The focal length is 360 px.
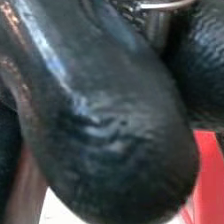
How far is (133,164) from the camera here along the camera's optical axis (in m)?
0.046

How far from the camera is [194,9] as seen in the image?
6.0 cm

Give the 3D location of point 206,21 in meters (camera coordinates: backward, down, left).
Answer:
(-0.059, -0.016, -0.016)

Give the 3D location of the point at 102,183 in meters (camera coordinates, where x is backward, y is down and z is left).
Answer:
(-0.048, 0.009, 0.001)

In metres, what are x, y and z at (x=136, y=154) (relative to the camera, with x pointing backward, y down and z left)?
(-0.046, 0.005, -0.003)

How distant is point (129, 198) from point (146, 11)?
30mm

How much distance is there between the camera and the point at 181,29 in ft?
0.195

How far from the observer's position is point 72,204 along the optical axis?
5.2 cm

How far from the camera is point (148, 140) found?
0.046 meters

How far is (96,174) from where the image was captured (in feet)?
0.156

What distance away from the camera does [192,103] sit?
2.33 inches

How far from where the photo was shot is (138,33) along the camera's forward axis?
0.183 ft

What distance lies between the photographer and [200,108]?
0.195ft
